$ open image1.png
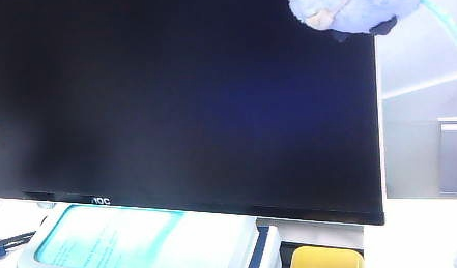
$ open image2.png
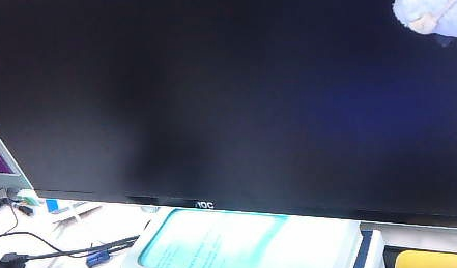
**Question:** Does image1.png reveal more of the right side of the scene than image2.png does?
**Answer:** yes

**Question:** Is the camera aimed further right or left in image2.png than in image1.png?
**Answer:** left

